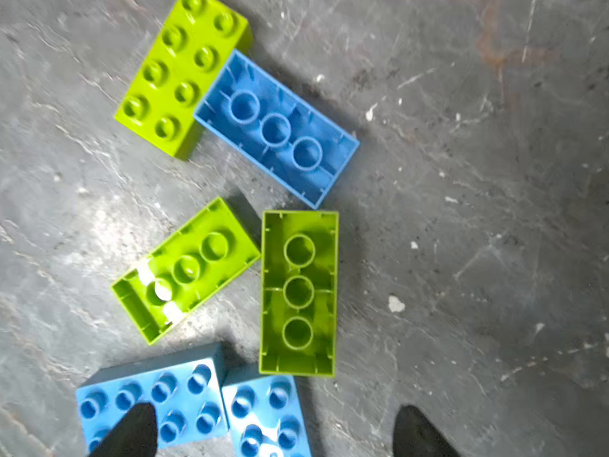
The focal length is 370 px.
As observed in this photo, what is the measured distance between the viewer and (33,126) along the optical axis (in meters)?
0.171

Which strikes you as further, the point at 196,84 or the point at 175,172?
the point at 175,172

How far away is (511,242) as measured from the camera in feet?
0.578

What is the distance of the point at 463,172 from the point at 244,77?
108 mm

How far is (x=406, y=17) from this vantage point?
6.72 inches

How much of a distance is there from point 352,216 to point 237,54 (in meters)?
0.084

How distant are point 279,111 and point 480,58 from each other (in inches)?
3.79

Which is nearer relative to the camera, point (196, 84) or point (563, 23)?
point (196, 84)

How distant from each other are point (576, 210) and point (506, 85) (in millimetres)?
62

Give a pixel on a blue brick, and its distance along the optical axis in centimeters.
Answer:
(274, 456), 16.0 centimeters

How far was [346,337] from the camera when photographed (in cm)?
17.7

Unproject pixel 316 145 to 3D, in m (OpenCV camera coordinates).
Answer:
(0.004, -0.033, 0.156)

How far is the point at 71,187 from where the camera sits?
0.565 feet

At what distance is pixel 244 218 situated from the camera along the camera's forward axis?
0.174 meters

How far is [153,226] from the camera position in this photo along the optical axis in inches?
6.82

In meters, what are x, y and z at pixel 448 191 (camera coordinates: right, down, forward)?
(0.066, -0.016, 0.175)

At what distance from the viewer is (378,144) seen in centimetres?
17.3
